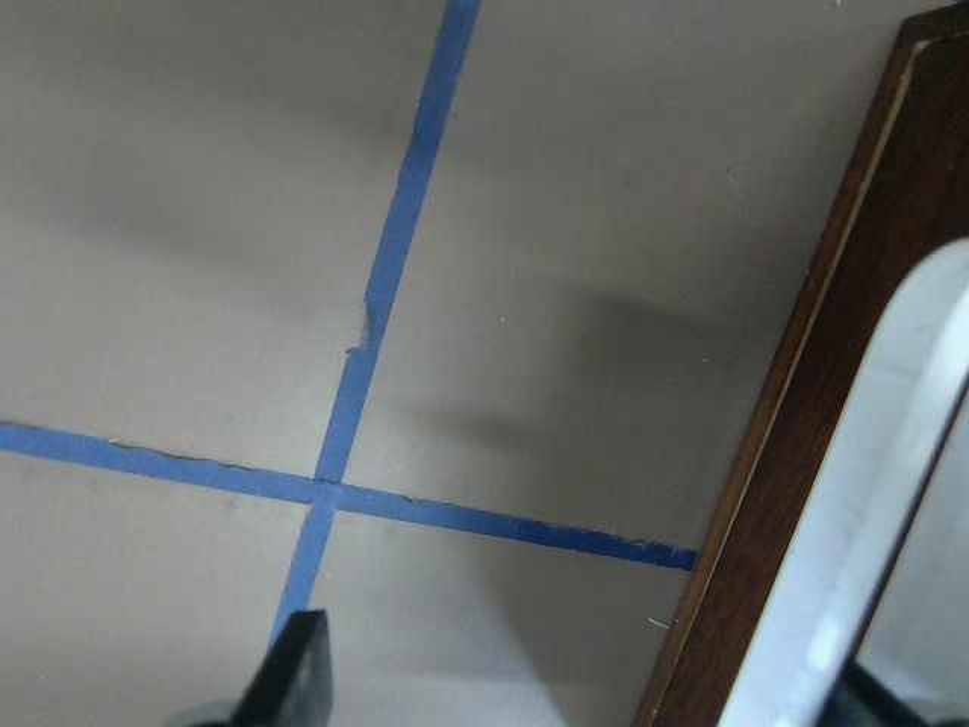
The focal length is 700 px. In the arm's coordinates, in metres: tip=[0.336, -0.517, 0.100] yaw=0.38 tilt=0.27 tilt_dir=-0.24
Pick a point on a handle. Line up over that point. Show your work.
Handle: pixel (865, 517)
Spot straight below the gripper: (456, 454)
Gap right in the image ≈ 0.098 m
Gap up in the image ≈ 0.007 m (as if seen from straight overhead; perspective puts the point's pixel below the landing spot)
Image right, in the arm's axes = (cos(yaw), sin(yaw)) = (cos(0.38), sin(0.38)) = (0.929, 0.371)
Image up, in the arm's axes = (-sin(yaw), cos(yaw)) = (-0.371, 0.929)
Move = gap right × image right + gap up × image up = 0.098 × (0.929, 0.371) + 0.007 × (-0.371, 0.929) = (0.088, 0.043) m
Target = tip + move = (0.336, -0.517) + (0.088, 0.043) = (0.424, -0.474) m
Distance to move = √(0.088² + 0.043²) = 0.098 m
Lined up to begin with (within 0.02 m)? 0.098 ≥ 0.02, so no
